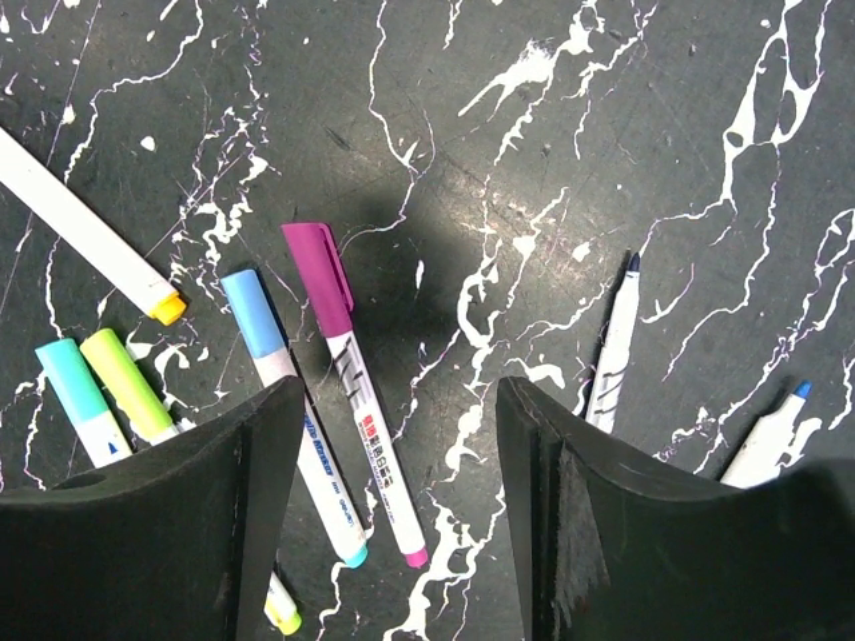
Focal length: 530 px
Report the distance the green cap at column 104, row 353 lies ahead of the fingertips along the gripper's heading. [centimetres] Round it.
3
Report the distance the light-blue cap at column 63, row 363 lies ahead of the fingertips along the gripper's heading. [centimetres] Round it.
3
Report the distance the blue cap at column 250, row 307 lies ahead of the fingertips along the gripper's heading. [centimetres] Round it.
4
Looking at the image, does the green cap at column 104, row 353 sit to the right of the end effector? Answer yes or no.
No.
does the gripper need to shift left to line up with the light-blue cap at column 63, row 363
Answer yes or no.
Yes.
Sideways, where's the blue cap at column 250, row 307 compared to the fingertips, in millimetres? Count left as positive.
53
